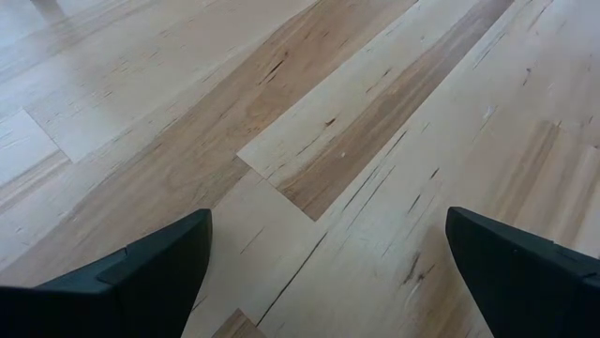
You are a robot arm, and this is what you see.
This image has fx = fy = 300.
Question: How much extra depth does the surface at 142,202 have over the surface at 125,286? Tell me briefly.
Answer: by 5.6 centimetres

